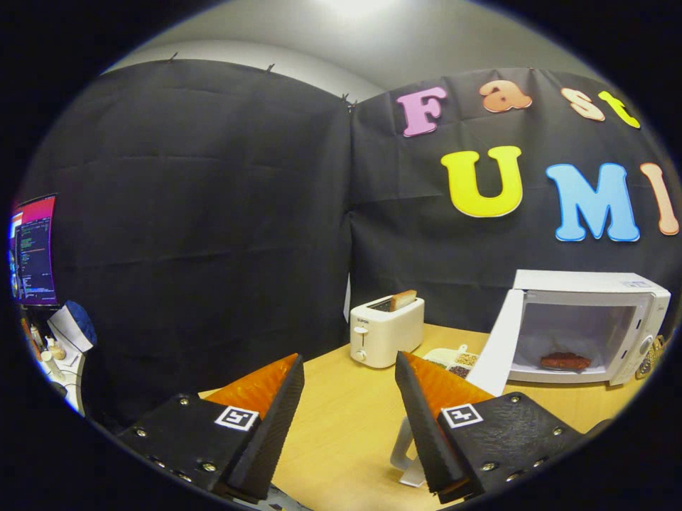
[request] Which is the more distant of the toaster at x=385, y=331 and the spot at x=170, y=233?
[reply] spot at x=170, y=233
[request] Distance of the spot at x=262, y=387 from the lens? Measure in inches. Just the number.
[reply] 3.7
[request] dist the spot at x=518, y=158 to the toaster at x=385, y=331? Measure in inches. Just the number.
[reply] 31.0
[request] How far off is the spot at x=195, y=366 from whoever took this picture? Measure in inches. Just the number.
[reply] 22.0
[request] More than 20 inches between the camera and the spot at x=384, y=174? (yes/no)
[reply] Yes
